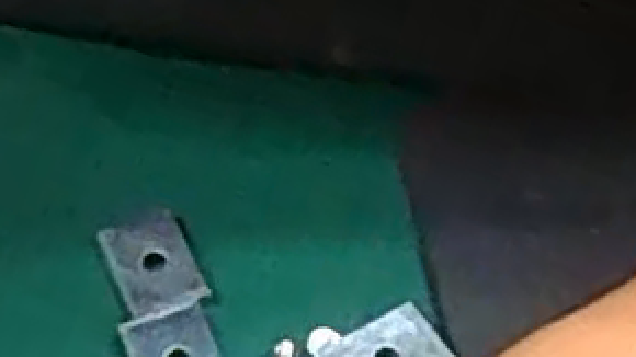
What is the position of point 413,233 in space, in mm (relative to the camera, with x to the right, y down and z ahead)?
(24, 14, 340)

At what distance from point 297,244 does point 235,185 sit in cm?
2.3

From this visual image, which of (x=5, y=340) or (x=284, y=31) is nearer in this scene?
(x=5, y=340)

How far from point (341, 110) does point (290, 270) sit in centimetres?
4.8

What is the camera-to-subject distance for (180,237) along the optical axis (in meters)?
0.34

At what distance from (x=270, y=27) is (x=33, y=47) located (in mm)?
69

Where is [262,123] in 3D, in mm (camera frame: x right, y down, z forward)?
(-15, -14, 356)

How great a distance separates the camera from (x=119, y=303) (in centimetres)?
32.7

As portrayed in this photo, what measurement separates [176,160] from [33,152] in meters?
0.04

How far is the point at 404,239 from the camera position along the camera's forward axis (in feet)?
1.11

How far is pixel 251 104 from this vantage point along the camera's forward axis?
360 mm

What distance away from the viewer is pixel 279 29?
14.06 inches

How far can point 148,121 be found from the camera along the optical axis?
14.09 inches

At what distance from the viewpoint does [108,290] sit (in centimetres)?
33.0

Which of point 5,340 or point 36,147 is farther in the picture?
point 36,147

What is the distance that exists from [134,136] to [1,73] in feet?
0.15

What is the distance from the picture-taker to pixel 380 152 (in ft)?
1.15

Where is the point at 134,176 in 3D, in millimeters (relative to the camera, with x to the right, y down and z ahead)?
(-47, -1, 349)

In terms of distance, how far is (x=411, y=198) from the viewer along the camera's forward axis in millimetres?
344
